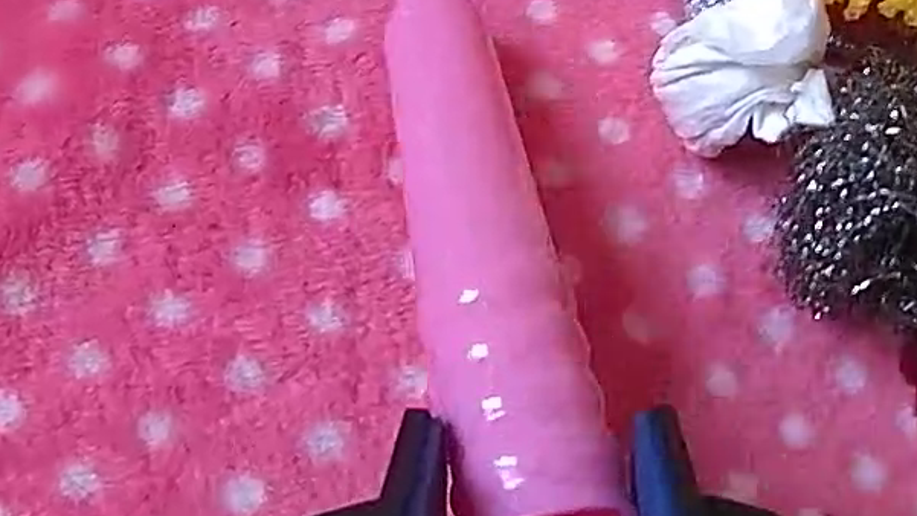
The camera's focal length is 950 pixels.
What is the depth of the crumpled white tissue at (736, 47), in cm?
18.0
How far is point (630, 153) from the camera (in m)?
0.19
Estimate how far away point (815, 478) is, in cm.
16.4
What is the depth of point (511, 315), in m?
0.13
